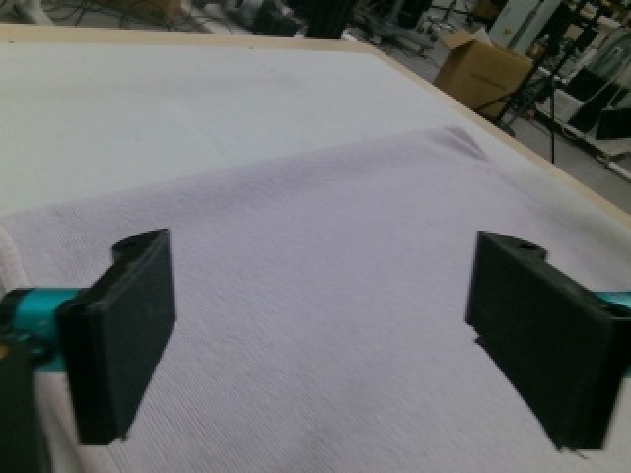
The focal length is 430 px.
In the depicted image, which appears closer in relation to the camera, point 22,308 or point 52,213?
point 22,308

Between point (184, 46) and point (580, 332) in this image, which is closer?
point (580, 332)

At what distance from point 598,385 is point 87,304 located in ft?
0.263

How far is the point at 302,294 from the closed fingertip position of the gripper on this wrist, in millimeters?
85

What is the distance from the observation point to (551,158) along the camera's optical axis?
2.640m

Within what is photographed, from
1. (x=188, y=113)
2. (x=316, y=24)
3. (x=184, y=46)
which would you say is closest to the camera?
(x=188, y=113)

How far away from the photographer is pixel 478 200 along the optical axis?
34.0 centimetres

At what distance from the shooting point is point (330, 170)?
289 mm

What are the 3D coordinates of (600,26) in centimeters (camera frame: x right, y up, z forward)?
(201.7, 149.6, 320.5)

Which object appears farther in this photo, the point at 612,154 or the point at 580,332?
the point at 612,154

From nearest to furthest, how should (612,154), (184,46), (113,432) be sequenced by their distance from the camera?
1. (113,432)
2. (184,46)
3. (612,154)

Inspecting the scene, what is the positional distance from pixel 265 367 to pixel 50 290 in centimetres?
10.1

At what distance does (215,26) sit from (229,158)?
2194 mm

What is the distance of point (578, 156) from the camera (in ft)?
9.478

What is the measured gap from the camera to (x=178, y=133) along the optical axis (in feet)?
0.832

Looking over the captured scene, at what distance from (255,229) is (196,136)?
0.270 ft

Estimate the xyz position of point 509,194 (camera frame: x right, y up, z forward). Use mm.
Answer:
(161, 35, 371)

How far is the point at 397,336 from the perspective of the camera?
20.1 centimetres

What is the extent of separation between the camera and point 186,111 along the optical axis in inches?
10.83

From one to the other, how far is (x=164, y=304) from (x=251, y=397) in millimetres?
78

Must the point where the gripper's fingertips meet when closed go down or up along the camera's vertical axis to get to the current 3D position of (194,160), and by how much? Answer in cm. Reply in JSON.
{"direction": "up", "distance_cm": 5.1}

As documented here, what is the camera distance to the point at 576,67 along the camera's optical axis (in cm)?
313.5

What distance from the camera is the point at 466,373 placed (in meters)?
0.201

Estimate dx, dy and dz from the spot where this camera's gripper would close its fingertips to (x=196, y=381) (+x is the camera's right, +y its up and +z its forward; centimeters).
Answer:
(-4.2, -4.3, 3.3)

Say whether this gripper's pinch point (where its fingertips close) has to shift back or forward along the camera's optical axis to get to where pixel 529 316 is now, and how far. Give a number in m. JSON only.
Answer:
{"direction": "back", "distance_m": 0.029}

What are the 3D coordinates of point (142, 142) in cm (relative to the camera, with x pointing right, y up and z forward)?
(-9.7, 5.3, 23.4)

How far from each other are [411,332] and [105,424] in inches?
6.38
